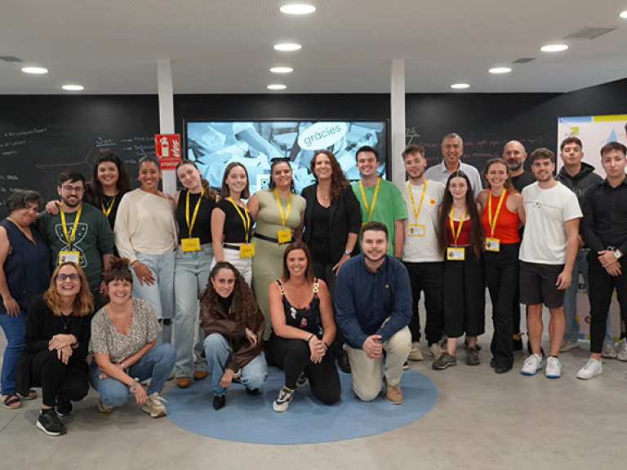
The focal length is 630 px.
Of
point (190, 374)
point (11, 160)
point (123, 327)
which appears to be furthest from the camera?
point (11, 160)

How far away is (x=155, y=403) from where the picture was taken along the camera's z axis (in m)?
3.81

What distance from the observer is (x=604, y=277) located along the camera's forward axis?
4093 mm

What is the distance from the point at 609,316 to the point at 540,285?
1.06 m

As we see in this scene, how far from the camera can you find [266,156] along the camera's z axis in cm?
759

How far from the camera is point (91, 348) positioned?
3707 millimetres

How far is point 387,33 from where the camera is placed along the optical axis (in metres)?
4.33

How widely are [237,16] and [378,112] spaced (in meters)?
4.19

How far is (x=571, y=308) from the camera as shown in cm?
497

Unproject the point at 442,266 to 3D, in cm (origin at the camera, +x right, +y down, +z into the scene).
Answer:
(94, 23, 452)

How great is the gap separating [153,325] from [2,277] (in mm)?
968

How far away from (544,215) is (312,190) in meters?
1.61

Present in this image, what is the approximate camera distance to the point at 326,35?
437 cm

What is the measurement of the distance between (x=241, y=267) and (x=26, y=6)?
198 centimetres

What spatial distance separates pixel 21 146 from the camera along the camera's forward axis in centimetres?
760

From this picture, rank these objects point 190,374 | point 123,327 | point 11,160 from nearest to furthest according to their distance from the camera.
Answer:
point 123,327 → point 190,374 → point 11,160

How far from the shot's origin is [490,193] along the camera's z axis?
4.44 m

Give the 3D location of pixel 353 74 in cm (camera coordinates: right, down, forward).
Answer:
(40, -160, 625)

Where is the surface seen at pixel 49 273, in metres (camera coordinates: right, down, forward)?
(-1.66, 0.24, 4.07)

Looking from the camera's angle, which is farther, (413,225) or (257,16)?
(413,225)

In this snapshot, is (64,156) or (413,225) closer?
(413,225)

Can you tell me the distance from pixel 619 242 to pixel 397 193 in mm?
1528

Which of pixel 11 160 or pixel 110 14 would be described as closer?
pixel 110 14
